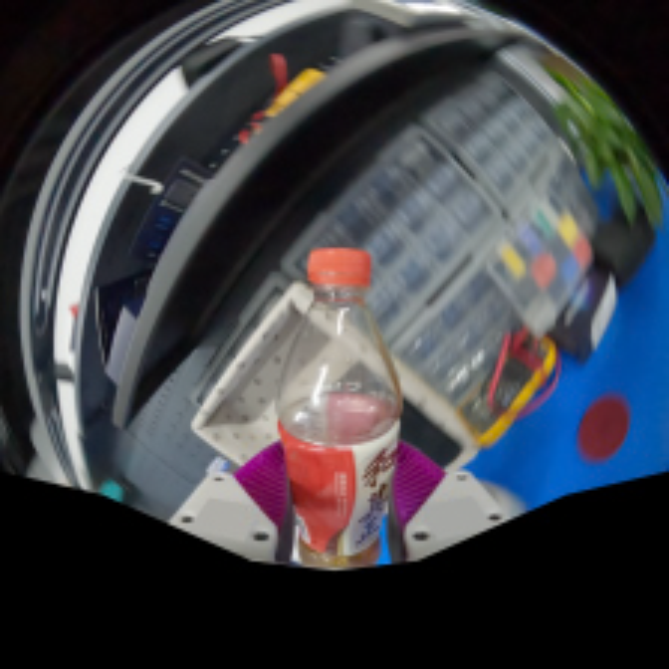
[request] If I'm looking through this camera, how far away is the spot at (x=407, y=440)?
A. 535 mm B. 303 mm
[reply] B.
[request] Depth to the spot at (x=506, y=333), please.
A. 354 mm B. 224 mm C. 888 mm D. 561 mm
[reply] A.
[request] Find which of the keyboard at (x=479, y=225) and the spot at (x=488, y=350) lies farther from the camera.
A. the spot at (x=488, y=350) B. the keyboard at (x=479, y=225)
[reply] A.
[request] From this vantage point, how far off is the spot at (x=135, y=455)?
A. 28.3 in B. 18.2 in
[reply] A.
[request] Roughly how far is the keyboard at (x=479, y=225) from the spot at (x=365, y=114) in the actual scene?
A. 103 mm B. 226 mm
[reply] B.
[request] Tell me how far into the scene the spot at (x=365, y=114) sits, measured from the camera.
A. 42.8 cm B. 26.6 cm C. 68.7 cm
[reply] B.
